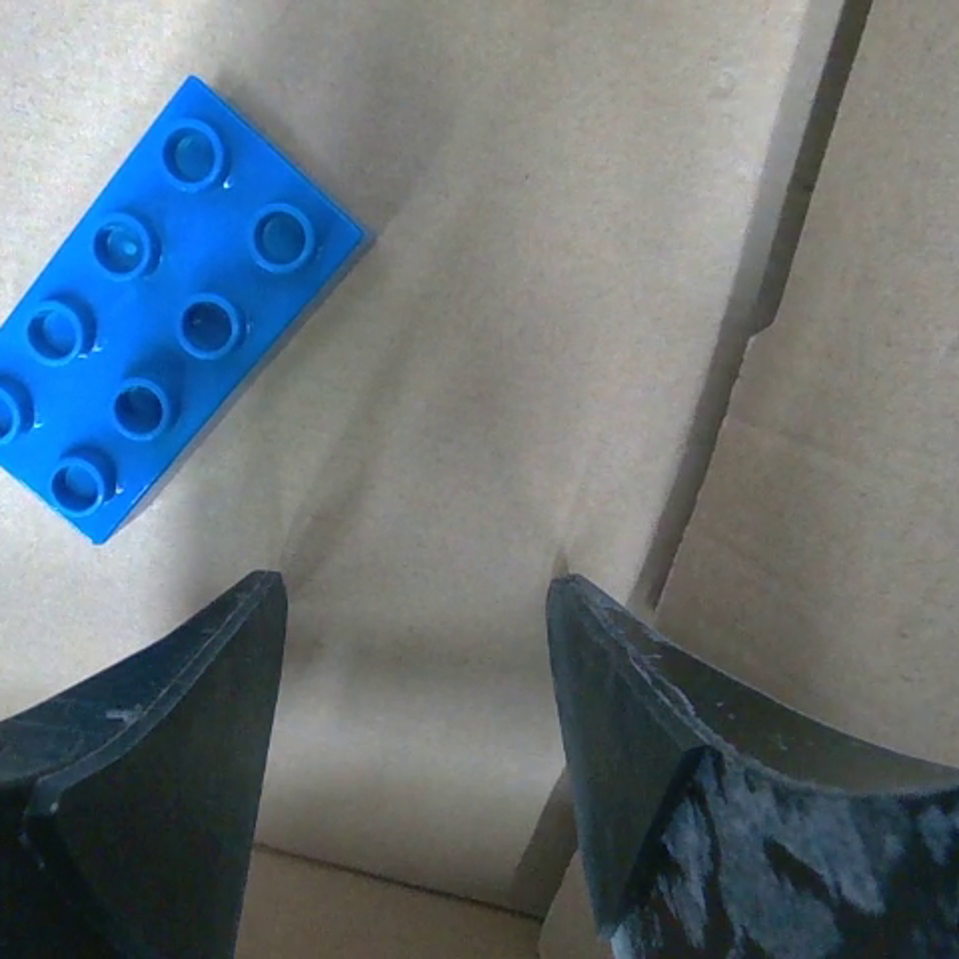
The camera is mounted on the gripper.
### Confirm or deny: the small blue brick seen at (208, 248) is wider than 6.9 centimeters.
No

